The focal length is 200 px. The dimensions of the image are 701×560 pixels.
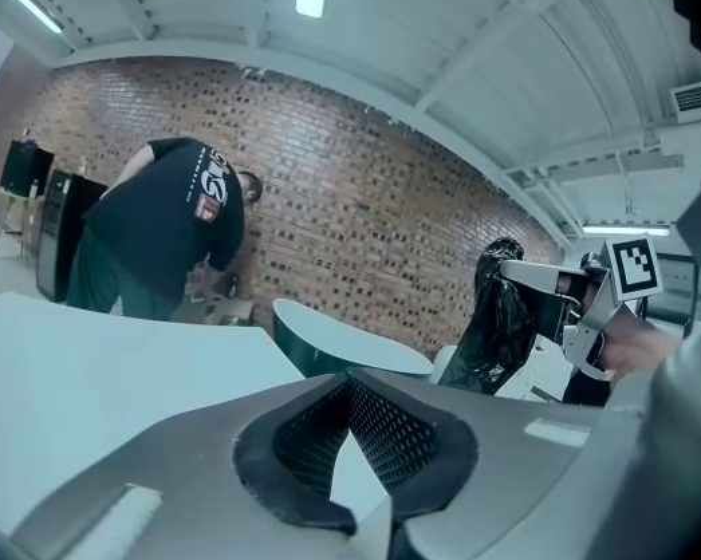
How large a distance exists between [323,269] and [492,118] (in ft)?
7.14

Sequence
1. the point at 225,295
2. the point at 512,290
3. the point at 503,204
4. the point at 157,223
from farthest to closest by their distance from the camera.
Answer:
the point at 503,204 > the point at 225,295 > the point at 157,223 > the point at 512,290

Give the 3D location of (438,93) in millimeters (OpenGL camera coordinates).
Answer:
(795, 1601, -1273)

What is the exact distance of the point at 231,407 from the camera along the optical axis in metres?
0.07

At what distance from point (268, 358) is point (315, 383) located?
19.88 inches

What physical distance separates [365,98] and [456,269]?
1828 millimetres

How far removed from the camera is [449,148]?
167.1cm

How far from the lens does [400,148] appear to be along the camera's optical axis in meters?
1.55

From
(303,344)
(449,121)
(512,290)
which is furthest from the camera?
(449,121)

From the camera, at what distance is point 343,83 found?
4.337ft

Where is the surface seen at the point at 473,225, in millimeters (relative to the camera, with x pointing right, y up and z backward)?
(1279, 543, -1878)

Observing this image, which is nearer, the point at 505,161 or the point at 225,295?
the point at 225,295

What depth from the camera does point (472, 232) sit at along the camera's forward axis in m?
1.89

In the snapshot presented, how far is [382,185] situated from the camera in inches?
61.89

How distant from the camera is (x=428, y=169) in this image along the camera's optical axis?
1649 mm

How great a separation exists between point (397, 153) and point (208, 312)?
6.252ft

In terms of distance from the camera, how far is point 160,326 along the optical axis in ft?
1.35

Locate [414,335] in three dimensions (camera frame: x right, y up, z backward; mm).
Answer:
(620, -541, -1899)

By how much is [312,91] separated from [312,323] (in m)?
1.89

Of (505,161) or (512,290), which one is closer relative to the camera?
(512,290)

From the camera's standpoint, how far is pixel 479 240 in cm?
192.5

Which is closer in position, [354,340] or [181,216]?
[181,216]

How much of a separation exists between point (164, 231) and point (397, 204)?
1.60m
